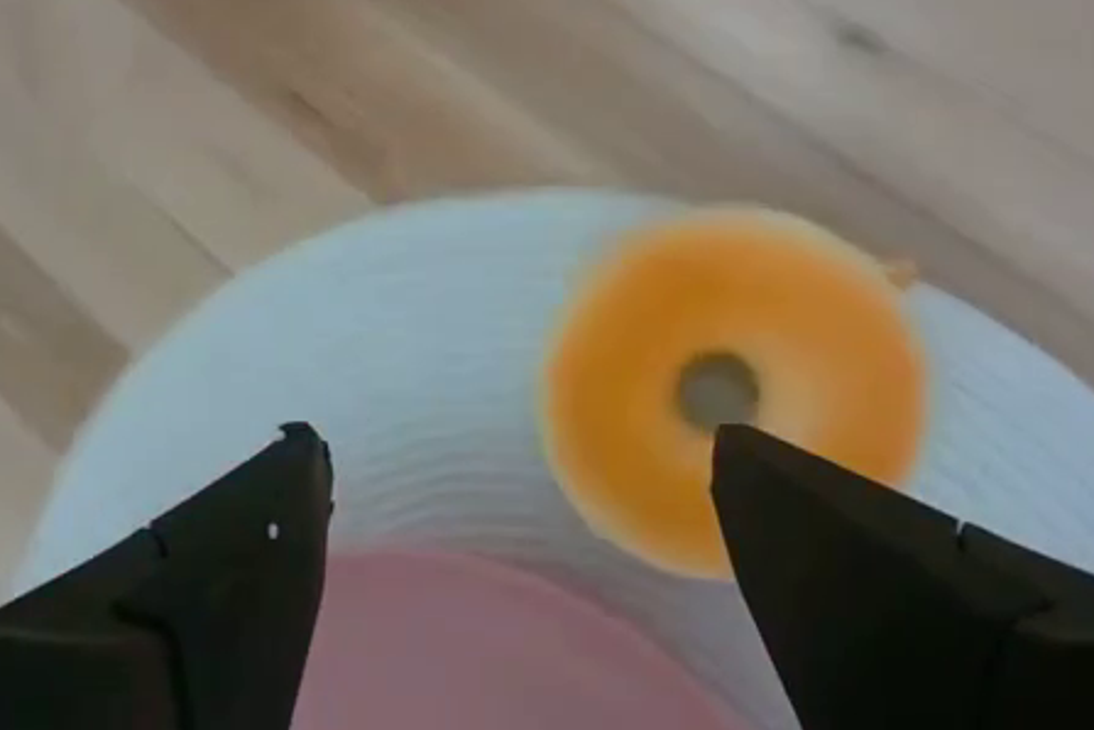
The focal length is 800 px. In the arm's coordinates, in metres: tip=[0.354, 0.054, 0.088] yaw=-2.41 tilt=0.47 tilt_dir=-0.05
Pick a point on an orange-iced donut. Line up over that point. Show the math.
Orange-iced donut: pixel (733, 390)
Spot straight below the gripper: (602, 393)
Error right in the image: about 0.027 m
Error up in the image: about 0.002 m
Image right, in the arm's axes = (cos(yaw), sin(yaw)) = (cos(-2.41), sin(-2.41)) = (-0.744, -0.668)
Image up, in the arm's axes = (-sin(yaw), cos(yaw)) = (0.668, -0.744)
Move = error right * image right + error up * image up = 0.027 * (-0.744, -0.668) + 0.002 * (0.668, -0.744) = (-0.019, -0.020) m
Goal = tip + move = (0.354, 0.054) + (-0.019, -0.020) = (0.335, 0.034) m
Length of the move = sqrt((-0.019)^2 + (-0.020)^2) = 0.028 m
Lined up before the move (within 0.02 m)? 0.028 >= 0.02, so no
